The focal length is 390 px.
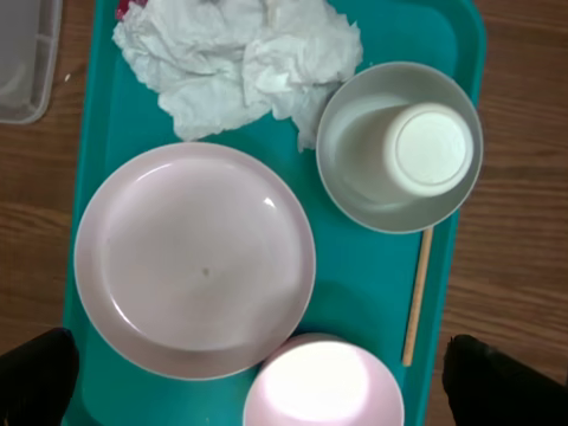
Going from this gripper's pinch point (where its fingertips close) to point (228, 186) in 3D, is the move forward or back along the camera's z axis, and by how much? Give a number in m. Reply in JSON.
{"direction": "forward", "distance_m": 0.201}

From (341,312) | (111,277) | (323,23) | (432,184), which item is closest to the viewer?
(432,184)

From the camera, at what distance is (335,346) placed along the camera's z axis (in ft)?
0.983

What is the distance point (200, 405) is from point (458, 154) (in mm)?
280

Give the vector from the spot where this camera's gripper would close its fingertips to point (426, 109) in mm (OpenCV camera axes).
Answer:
(90, -95, 136)

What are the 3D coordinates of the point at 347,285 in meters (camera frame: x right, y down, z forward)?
(0.052, 0.061, 0.325)

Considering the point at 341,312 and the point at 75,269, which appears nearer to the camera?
the point at 75,269

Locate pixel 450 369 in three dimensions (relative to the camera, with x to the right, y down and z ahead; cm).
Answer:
(4.1, 3.9, 9.6)

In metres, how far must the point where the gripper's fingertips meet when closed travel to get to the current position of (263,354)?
0.225

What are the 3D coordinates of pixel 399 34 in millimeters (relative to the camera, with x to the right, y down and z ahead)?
(92, -143, 313)

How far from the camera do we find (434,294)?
32.1 cm

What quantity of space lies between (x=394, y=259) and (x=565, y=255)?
0.151 metres

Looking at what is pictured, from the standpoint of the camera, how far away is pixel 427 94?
278 mm

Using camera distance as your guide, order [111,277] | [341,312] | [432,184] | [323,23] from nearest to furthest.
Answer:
[432,184] < [323,23] < [111,277] < [341,312]

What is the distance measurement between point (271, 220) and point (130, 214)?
11.1 cm

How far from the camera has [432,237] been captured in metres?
0.324

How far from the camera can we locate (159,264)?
306 mm

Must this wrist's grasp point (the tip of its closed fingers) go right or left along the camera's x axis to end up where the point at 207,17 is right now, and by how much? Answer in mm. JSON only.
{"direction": "left", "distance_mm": 45}

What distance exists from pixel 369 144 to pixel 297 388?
0.202 meters

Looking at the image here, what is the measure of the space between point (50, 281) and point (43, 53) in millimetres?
183

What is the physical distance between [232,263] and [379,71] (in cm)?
18.0

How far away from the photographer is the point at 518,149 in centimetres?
33.2

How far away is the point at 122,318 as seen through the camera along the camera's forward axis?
12.03 inches

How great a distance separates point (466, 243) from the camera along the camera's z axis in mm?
335

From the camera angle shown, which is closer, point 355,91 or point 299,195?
point 355,91

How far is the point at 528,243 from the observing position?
0.339 m

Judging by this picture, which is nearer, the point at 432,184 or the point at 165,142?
the point at 432,184
